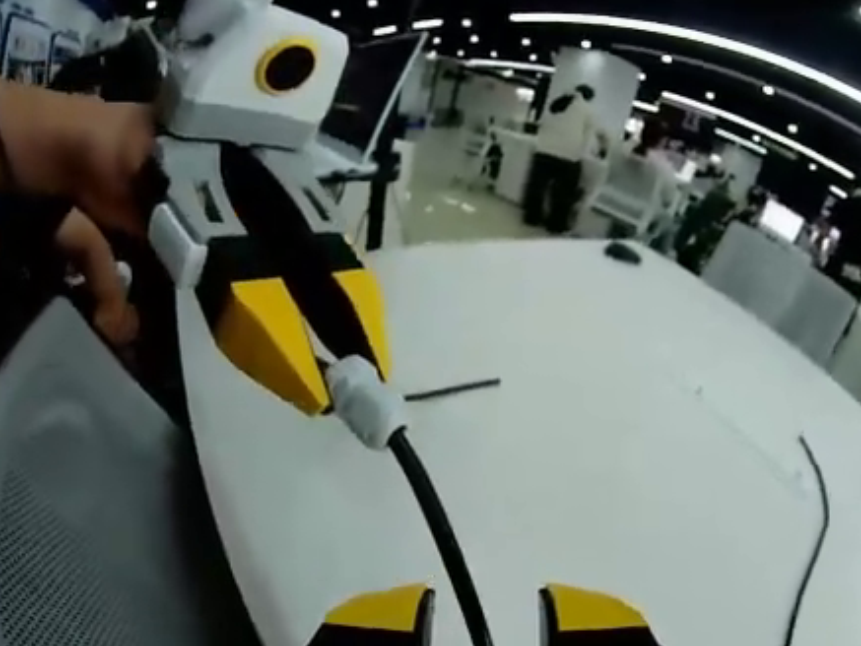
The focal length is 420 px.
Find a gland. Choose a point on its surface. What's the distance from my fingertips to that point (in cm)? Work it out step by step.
Where the fingertips would meet: at (482, 578), depth ≈ 12.5 cm
Gland: at (357, 398), depth ≈ 12.4 cm
Forward = object depth − fingertip depth = 12.4 − 12.5 = -0.1 cm
Right of the fingertips ≈ -3.8 cm
Down from the fingertips ≈ -5.8 cm
Total distance = √(forward² + right² + down²) = √((-0.1)² + (-3.8)² + (-5.8)²) = 6.9 cm
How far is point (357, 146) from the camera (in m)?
0.573
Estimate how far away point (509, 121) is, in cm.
464.3
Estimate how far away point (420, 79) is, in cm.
438.4
